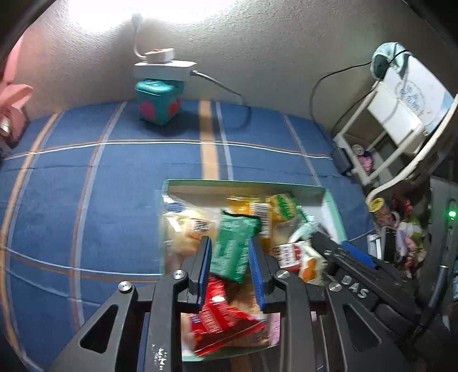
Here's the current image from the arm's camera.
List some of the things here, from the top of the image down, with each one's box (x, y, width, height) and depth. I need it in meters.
white power strip: [134, 60, 63, 21], 0.240 m
teal tissue box: [135, 79, 49, 46], 0.265 m
black power adapter: [330, 147, 24, 28], 0.390 m
green shallow box: [159, 179, 188, 182], 0.318 m
yellow snack packet: [266, 194, 30, 28], 0.260 m
clear plastic bread package: [162, 196, 57, 76], 0.179 m
yellow snack packet: [227, 196, 33, 19], 0.234 m
yellow snack packet: [249, 202, 23, 51], 0.218 m
green snack packet: [210, 211, 51, 71], 0.170 m
red snack packet: [270, 243, 31, 29], 0.212 m
clear plastic bread package: [227, 272, 53, 75], 0.166 m
red snack packet: [188, 277, 76, 79], 0.131 m

